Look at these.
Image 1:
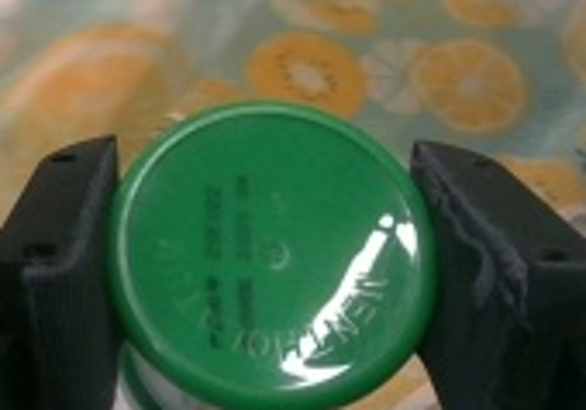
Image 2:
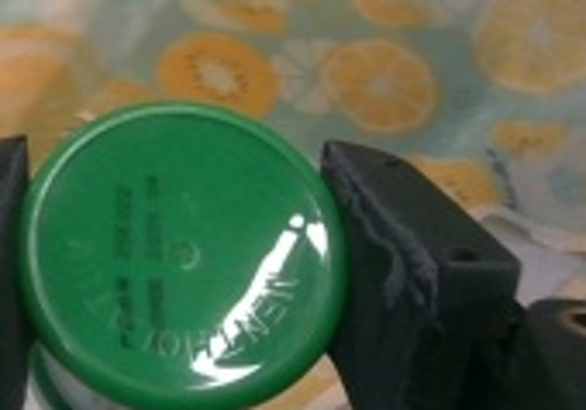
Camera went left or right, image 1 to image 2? right
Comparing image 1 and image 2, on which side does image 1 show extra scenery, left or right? left
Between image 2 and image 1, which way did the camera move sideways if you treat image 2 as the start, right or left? left
